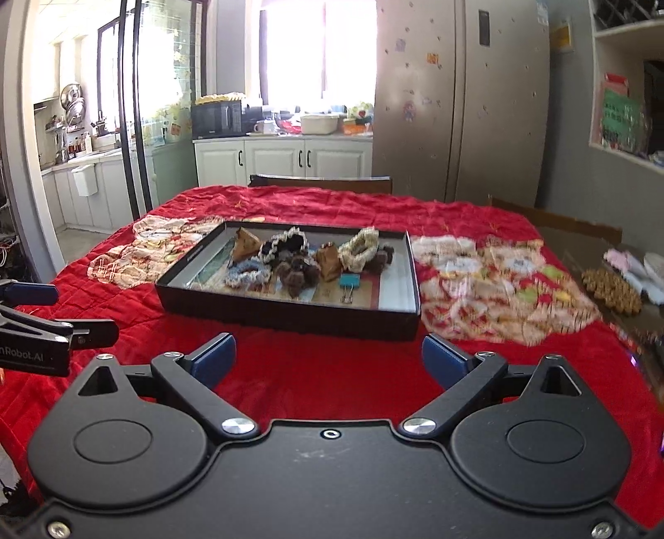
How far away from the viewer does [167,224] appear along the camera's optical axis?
625 millimetres

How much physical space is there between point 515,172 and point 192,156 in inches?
91.27

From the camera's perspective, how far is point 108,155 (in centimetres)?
214.5

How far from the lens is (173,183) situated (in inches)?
85.58

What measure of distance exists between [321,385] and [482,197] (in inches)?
58.79

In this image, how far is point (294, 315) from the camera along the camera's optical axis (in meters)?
0.33

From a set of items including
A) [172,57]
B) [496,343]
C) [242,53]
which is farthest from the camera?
[242,53]

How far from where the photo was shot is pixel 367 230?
0.45 meters

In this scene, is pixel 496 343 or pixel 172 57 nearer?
pixel 496 343

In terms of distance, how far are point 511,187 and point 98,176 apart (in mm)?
3270

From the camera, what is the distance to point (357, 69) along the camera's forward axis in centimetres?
200.9

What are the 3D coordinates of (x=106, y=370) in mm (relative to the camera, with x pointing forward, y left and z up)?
(68, 64, -32)

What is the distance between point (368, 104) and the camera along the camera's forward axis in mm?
1914

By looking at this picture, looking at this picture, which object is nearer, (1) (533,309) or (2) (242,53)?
(1) (533,309)

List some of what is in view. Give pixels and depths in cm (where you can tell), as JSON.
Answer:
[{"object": "shallow black tray", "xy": [291, 317], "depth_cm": 33.1}, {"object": "beaded mat", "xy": [610, 286]}, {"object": "teal binder clip", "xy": [350, 282], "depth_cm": 41.1}]

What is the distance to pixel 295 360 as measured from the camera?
11.83 inches

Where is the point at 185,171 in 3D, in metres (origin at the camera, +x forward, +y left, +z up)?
(2.248, 1.171, 0.723)

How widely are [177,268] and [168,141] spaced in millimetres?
2148
